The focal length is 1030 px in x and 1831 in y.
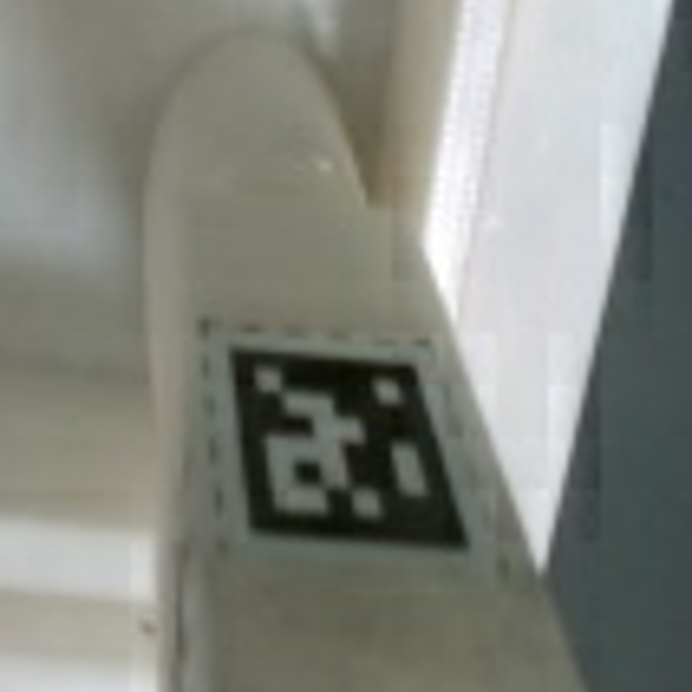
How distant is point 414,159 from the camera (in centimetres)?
14.8

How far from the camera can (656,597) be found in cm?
20.9

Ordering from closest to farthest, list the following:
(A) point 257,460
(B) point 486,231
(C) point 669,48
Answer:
1. (A) point 257,460
2. (B) point 486,231
3. (C) point 669,48

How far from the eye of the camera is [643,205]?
18.3 cm

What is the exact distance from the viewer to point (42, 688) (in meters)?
0.151

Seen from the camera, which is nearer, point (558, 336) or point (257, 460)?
point (257, 460)

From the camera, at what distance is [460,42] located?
13.6cm

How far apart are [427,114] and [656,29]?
0.030 metres

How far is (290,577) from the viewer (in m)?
0.089

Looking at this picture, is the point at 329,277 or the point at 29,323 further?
the point at 29,323

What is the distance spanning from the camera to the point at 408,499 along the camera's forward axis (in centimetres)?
9.9

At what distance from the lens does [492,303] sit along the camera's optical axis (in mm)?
148

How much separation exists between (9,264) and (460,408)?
0.082 m

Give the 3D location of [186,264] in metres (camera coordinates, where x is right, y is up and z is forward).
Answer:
(-0.018, 0.005, 0.118)

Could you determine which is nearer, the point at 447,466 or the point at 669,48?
the point at 447,466

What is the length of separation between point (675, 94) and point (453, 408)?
0.281 ft

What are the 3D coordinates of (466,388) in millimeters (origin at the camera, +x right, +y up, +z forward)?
(13, -3, 113)

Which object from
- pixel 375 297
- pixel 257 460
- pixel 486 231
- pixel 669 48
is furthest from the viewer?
pixel 669 48

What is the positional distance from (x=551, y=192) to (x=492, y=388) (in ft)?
0.059

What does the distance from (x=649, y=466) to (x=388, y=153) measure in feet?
0.228

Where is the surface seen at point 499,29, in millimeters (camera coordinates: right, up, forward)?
(20, 23, 137)

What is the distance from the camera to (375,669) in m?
0.084
